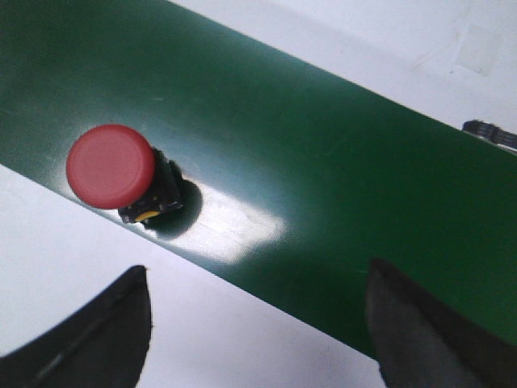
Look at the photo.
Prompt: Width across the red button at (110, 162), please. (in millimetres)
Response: Roughly 39 millimetres

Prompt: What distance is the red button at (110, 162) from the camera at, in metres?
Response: Roughly 0.180 metres

